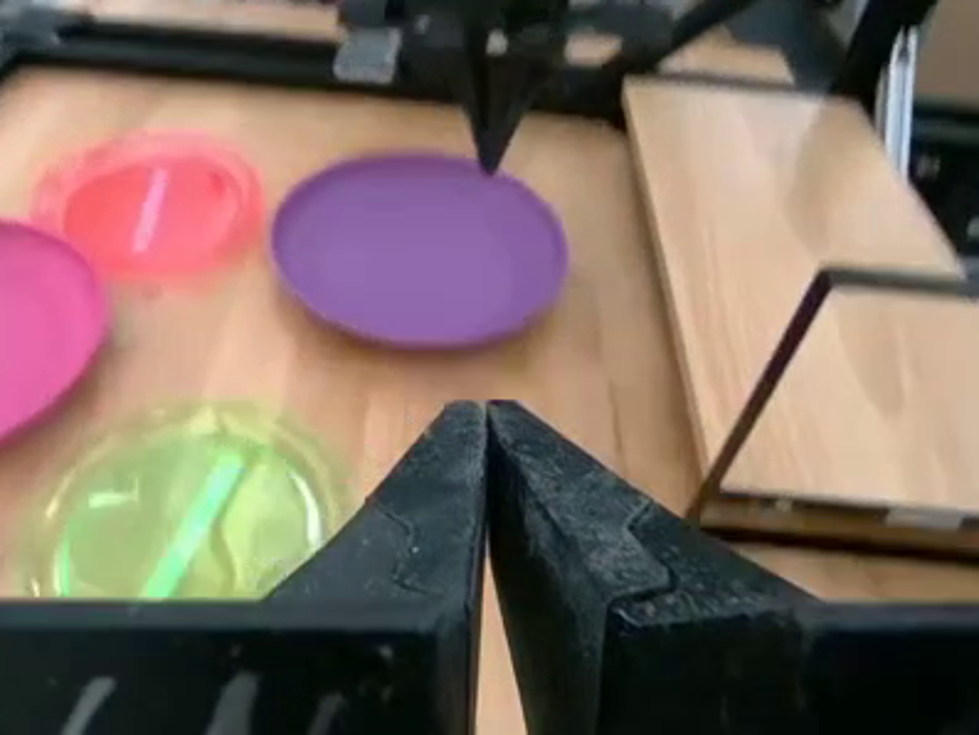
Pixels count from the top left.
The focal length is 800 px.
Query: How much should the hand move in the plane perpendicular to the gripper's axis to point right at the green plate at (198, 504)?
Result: Aligning the claw with the green plate at (198, 504) in the gripper's frame takes 4.6in to the left and 7.0in down.
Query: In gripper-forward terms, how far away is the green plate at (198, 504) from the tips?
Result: The forward distance from the fingertips along the tool axis to the green plate at (198, 504) is 9.5in.
